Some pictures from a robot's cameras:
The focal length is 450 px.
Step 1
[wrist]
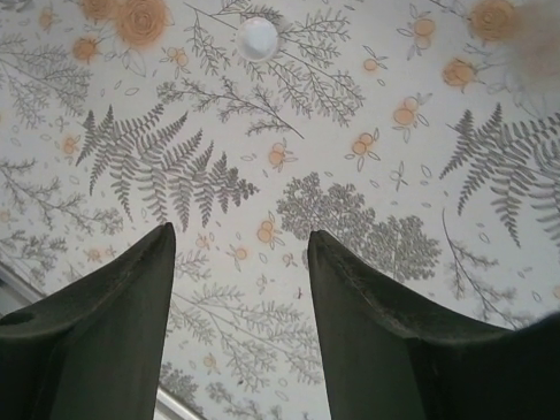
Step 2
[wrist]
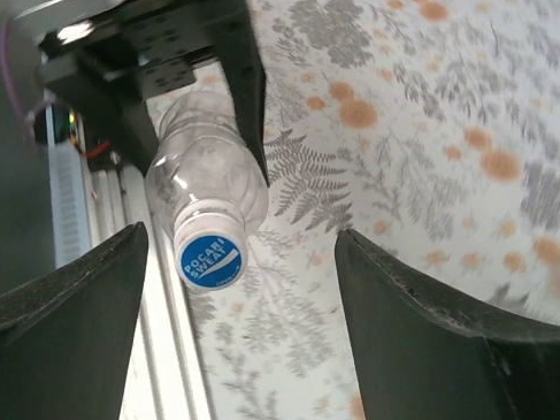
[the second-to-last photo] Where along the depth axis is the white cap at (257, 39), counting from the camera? Roughly 34cm from the viewpoint.
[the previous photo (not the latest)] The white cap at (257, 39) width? Best guess: 3cm.
